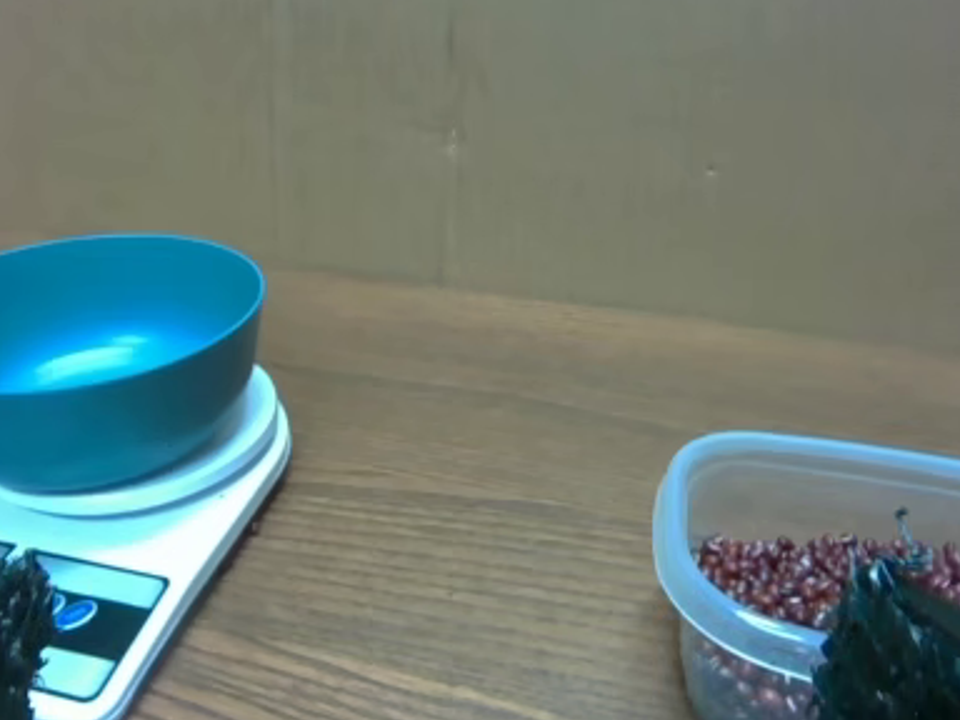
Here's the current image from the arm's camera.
Operator: Rotating the image by a half turn, which half holds the scale seen at [133, 543], right or left?
A. right B. left
Robot: A. right
Operator: Would the scale seen at [133, 543] be cut away before the middle if you cropped the photo bit by bit from its right side?
A. yes B. no
Robot: B. no
